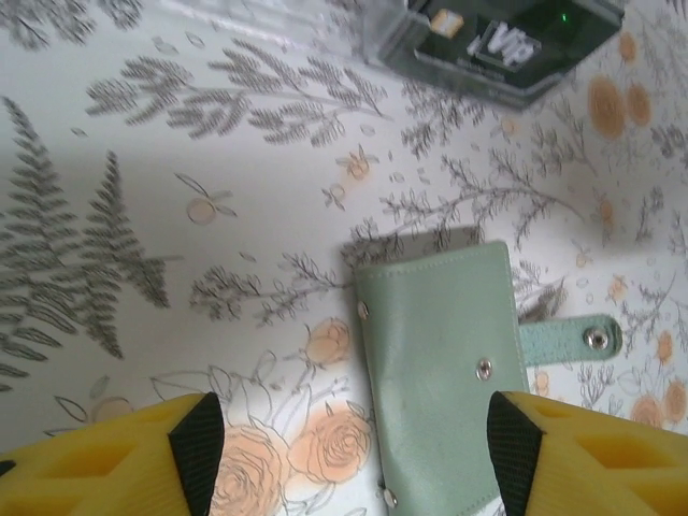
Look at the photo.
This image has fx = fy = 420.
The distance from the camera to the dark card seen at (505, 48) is 17.5 cm.
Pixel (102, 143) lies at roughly 12.5 cm from the camera.
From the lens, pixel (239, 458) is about 13.9 cm away.
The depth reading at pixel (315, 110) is 16.1 cm.
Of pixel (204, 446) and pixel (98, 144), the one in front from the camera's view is pixel (204, 446).
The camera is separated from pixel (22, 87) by 11.6 cm.
